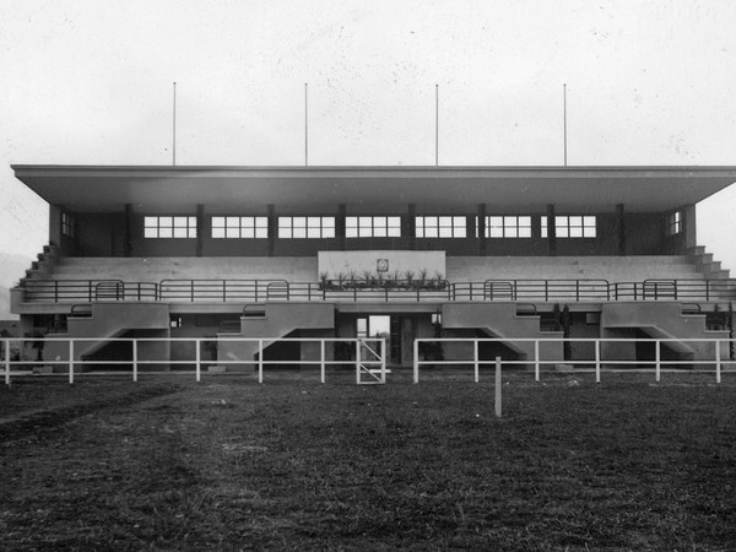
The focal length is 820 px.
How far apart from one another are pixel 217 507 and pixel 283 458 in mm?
2591

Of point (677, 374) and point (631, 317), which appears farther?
point (631, 317)

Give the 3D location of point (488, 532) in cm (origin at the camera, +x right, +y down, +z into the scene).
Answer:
(97, 206, 659)

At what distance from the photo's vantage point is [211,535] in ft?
21.2

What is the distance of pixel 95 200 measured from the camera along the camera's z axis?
128ft

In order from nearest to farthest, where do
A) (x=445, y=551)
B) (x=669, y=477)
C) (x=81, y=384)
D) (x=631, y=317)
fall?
(x=445, y=551) → (x=669, y=477) → (x=81, y=384) → (x=631, y=317)

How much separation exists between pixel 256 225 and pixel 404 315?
1142 centimetres

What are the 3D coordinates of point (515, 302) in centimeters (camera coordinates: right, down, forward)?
(548, 98, 3044)

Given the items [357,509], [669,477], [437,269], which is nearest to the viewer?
[357,509]

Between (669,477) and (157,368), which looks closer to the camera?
(669,477)

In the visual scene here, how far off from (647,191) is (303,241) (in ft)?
55.1

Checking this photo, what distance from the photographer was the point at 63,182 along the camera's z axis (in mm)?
36188

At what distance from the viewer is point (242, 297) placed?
35.6m

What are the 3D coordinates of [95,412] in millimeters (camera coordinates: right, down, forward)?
(-4992, 2502, 15008)

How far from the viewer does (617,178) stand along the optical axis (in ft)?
120

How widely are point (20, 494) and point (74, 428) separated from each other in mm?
5034

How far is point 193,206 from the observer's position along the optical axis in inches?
1607

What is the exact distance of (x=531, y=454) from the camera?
33.5ft

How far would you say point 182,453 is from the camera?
1030 cm

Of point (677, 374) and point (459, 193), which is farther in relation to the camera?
point (459, 193)

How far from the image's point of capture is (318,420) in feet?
44.8

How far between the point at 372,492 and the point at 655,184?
32.7m

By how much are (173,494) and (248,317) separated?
73.1ft
